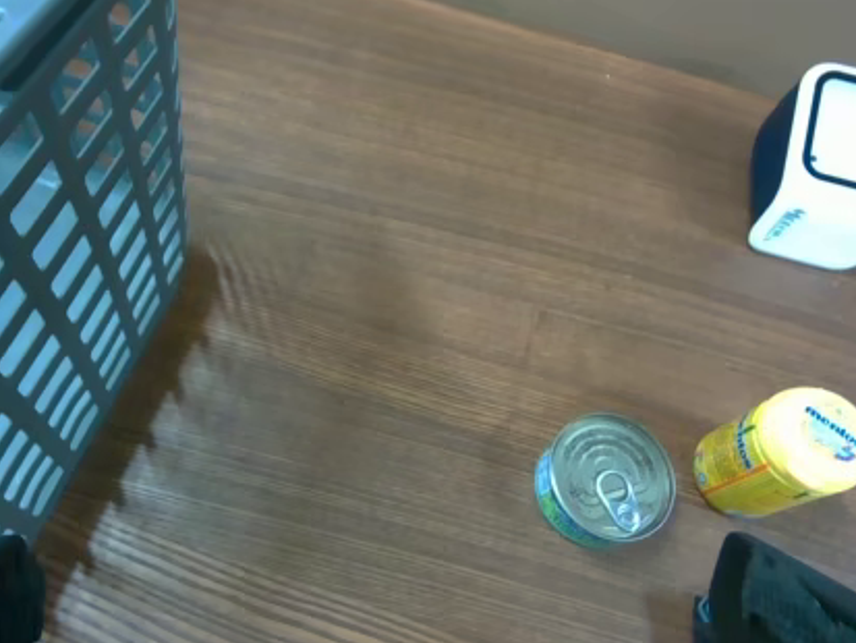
Please say whether the yellow canister lies to the right of the robot's hand. (Y/N) -> Y
From the fingertips, how far forward (along the gripper axis) is the yellow canister? Roughly is fine. -> 21 cm
What is the projected distance from the fingertips to the can located at (606, 480) along the approach direction? Roughly is fine. -> 24 cm
